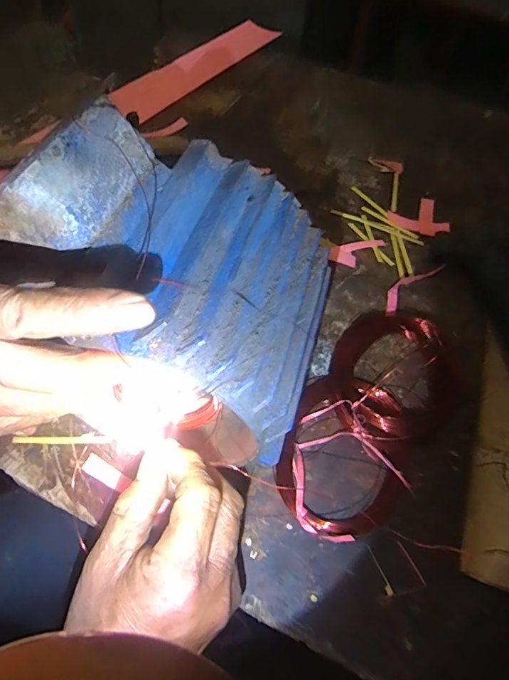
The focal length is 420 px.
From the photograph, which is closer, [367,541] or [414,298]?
[367,541]

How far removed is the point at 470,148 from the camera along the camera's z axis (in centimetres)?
56.7

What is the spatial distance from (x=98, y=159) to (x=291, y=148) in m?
0.408

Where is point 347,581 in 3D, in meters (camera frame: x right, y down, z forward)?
(0.062, 0.160, 0.276)

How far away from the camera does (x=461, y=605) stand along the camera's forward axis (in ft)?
0.882

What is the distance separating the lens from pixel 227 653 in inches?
29.38

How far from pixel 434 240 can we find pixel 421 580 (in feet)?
1.111

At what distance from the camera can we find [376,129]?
586 millimetres

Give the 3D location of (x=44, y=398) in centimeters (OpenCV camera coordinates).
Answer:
(-9.7, 2.7, 19.5)

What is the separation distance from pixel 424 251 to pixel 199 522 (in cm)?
37.8

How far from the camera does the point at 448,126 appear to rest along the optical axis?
590 mm

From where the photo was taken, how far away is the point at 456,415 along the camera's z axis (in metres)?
0.350

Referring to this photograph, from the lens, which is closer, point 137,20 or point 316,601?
point 316,601

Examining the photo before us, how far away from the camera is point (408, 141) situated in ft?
1.867

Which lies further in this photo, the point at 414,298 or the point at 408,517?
the point at 414,298

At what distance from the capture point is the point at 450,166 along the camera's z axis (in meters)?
0.548

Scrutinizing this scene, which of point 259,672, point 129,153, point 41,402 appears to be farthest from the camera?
point 259,672

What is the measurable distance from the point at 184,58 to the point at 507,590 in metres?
0.760

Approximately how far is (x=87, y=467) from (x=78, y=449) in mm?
23

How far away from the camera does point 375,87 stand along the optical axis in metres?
0.657

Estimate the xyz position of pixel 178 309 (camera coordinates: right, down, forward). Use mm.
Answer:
(-38, -15, 210)

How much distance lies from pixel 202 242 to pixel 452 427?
0.823 feet

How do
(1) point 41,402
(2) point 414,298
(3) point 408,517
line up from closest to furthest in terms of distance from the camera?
(1) point 41,402 < (3) point 408,517 < (2) point 414,298
